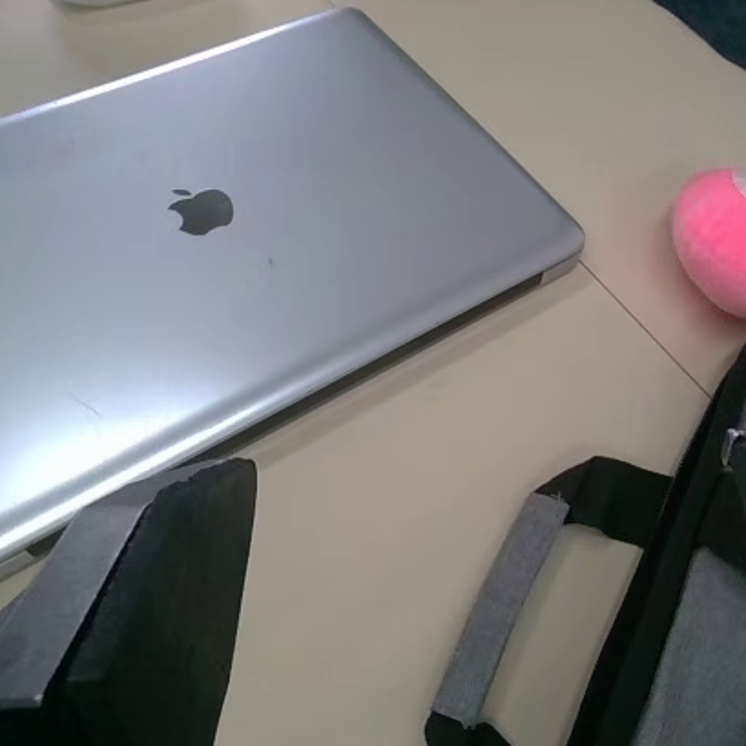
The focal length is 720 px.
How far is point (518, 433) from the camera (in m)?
0.33
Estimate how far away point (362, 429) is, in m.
0.33
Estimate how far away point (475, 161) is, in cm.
39.2
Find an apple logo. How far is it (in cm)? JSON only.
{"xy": [203, 210], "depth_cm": 35.8}
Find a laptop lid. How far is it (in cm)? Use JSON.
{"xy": [88, 283], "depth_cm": 32.9}
